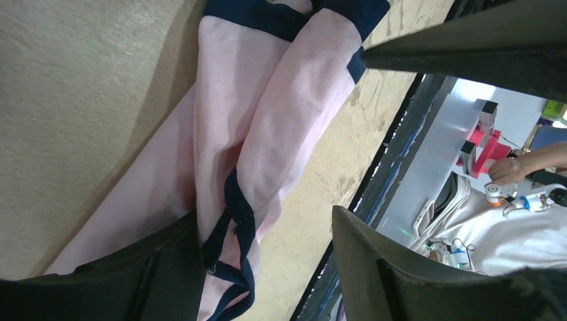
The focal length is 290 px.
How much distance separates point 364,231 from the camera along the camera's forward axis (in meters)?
0.103

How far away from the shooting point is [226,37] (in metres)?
0.106

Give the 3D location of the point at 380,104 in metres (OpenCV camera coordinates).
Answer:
(0.086, -0.053, 0.267)

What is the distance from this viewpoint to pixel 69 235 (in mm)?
106

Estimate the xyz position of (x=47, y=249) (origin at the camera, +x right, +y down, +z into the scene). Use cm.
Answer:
(-8.6, 3.1, 10.2)

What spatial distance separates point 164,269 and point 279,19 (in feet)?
0.328

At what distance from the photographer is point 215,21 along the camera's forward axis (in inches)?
4.06

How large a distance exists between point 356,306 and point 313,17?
4.25 inches

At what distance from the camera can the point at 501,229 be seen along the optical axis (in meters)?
0.991

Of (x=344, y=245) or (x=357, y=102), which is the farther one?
(x=357, y=102)

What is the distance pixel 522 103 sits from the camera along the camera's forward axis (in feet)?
6.709

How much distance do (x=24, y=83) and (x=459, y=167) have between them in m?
1.114

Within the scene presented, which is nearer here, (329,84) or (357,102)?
(329,84)

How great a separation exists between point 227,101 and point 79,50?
0.155ft

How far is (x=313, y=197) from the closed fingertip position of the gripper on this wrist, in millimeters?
103

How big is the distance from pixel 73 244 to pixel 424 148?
0.442m

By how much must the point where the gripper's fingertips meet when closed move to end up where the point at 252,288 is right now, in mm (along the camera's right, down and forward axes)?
(-11, 42, 2)

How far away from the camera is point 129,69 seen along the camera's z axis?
0.320 ft

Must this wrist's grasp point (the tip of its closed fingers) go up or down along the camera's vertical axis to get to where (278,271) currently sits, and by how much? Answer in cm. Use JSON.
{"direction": "down", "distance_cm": 7.3}

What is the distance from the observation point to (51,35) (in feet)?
0.260

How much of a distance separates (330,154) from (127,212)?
0.157 m

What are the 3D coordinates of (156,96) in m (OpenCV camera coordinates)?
(-0.050, -0.025, 0.108)

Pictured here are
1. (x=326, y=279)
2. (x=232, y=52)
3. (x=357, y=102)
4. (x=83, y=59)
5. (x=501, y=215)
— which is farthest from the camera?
(x=501, y=215)

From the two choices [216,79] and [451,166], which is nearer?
[216,79]

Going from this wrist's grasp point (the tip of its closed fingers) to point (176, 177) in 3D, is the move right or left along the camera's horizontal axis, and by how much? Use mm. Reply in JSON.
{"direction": "left", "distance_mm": 43}

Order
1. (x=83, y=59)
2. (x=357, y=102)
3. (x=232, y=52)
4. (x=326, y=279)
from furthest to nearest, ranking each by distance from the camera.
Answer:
(x=326, y=279) → (x=357, y=102) → (x=232, y=52) → (x=83, y=59)

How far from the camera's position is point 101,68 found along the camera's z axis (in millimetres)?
91
